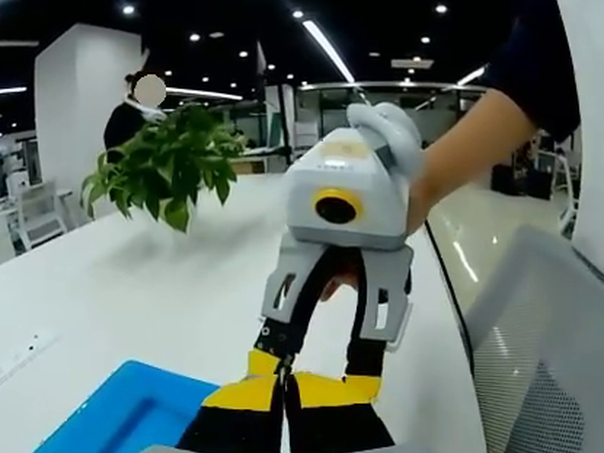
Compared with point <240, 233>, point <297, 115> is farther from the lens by 5.00 meters.
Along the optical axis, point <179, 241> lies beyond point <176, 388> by 0.52 meters.
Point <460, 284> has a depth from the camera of 2.14 meters.
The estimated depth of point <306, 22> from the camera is 3.62 meters.
